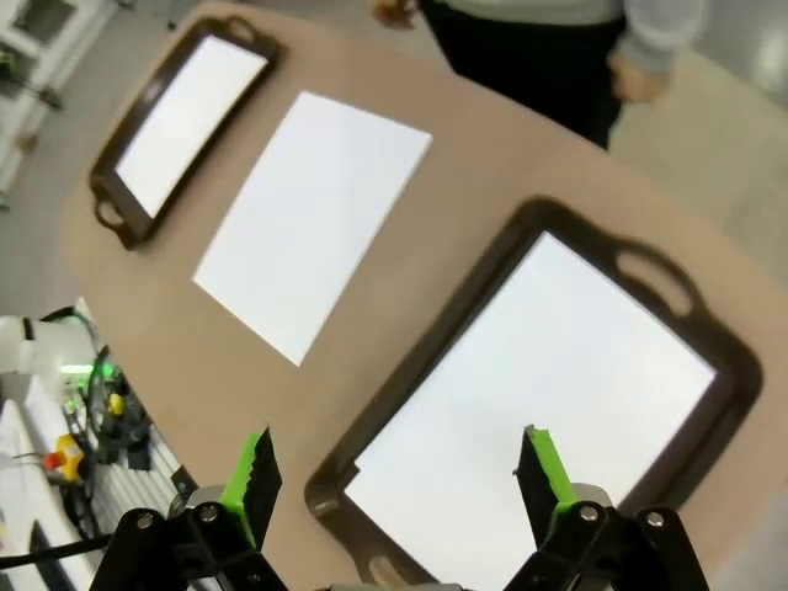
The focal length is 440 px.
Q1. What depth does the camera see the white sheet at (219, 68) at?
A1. Estimated at 0.609 meters.

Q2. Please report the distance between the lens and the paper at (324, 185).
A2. It's roughly 0.505 meters from the lens.

